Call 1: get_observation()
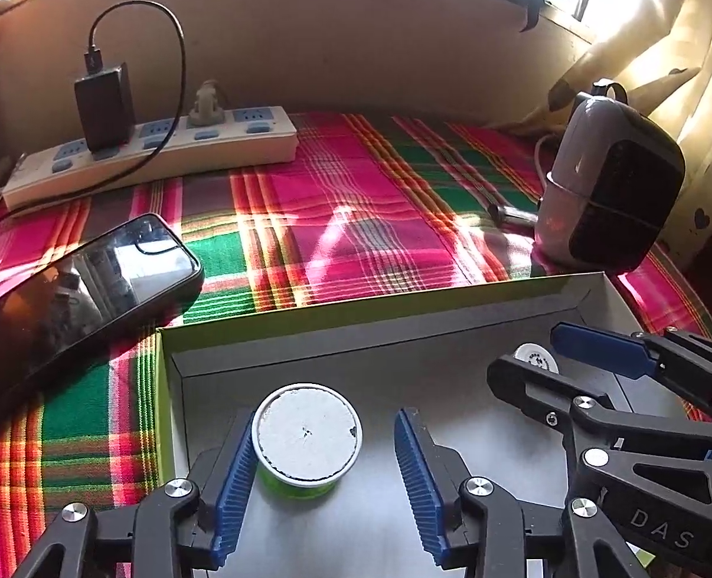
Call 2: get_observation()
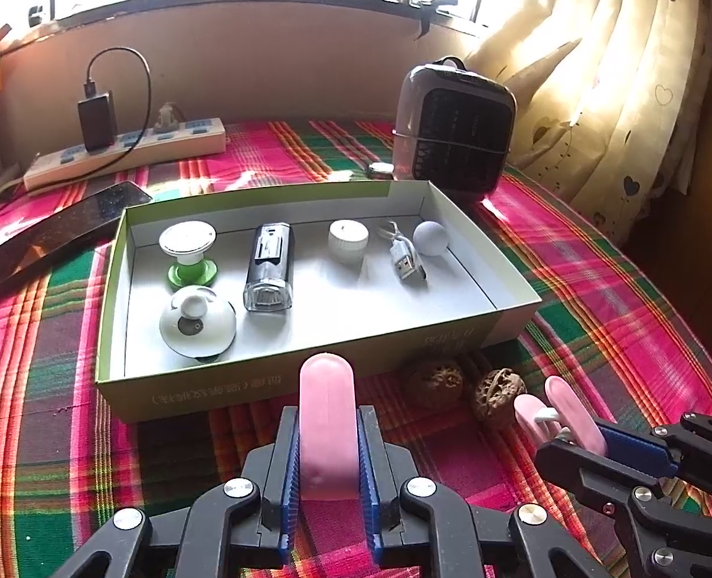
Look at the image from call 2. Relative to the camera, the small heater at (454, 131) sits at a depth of 0.306 metres.
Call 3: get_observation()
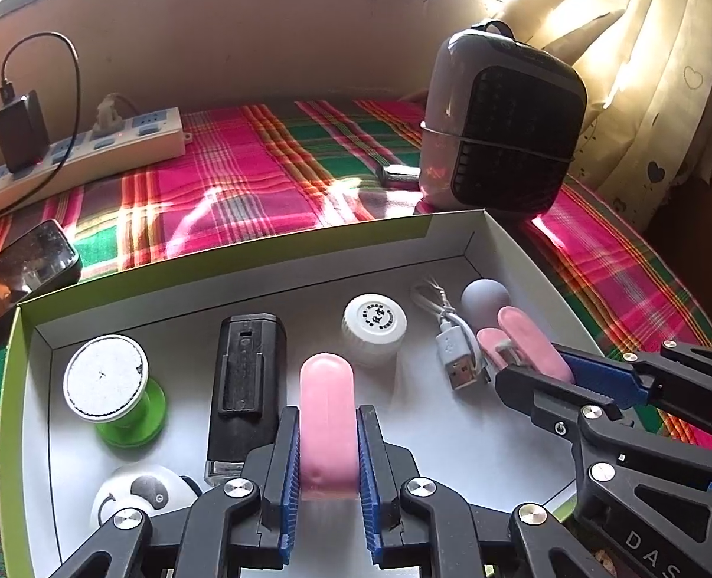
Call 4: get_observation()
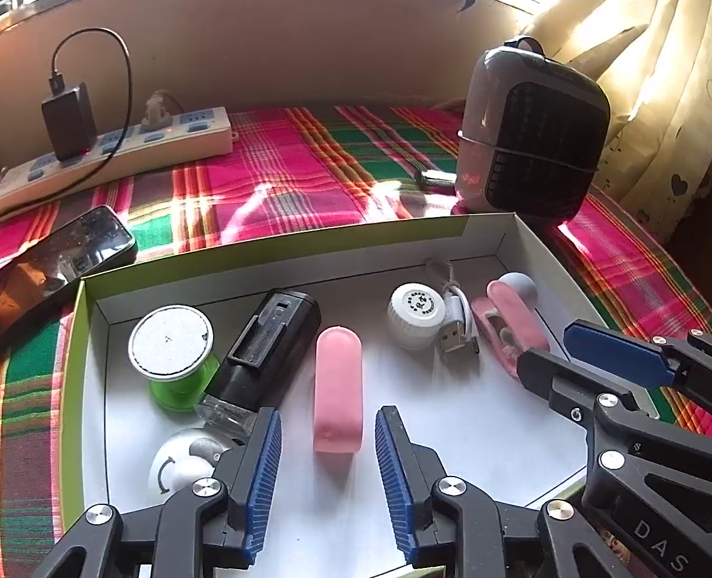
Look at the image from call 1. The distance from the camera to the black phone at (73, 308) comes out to 0.141 metres.
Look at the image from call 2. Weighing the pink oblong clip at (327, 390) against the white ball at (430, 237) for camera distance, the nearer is the pink oblong clip.
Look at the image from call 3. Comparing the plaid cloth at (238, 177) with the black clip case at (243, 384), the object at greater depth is the plaid cloth.
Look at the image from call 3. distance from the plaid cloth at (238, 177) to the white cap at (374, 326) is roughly 0.168 metres
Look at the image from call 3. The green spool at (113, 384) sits 0.097 metres from the camera.
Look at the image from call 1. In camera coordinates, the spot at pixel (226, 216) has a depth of 0.217 metres.
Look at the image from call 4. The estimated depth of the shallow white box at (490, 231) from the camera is 0.210 metres.
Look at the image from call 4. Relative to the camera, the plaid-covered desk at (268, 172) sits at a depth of 0.271 metres.
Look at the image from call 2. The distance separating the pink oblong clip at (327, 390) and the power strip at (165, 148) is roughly 0.365 metres.
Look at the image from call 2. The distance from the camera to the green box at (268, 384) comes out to 0.155 metres.
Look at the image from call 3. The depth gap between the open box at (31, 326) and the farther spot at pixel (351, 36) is 0.270 metres.
